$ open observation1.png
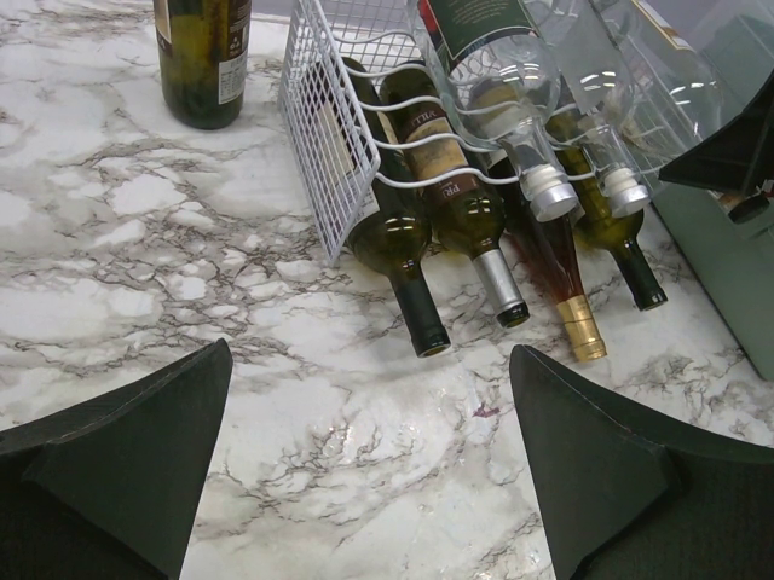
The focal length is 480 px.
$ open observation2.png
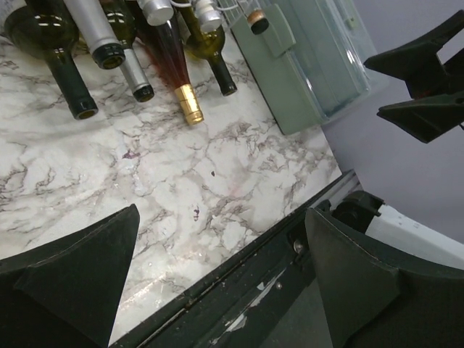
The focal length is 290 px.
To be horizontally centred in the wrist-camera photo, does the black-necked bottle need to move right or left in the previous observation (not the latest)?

right

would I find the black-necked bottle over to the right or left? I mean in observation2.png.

left

